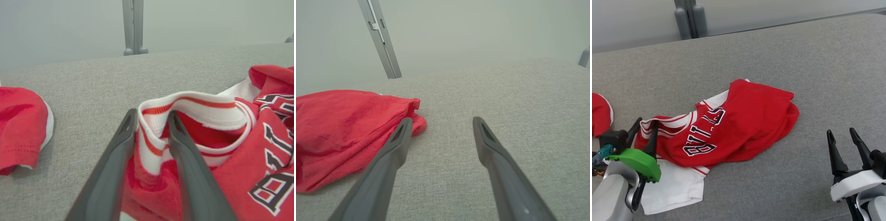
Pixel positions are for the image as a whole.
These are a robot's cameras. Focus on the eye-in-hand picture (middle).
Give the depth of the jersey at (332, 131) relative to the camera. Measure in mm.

170 millimeters

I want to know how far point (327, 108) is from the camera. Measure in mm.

188 millimeters

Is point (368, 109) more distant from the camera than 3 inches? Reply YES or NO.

YES

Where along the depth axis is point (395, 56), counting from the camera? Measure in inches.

27.4 inches

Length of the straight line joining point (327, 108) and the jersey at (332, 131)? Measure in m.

0.038 meters

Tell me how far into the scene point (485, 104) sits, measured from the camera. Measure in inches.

10.3 inches

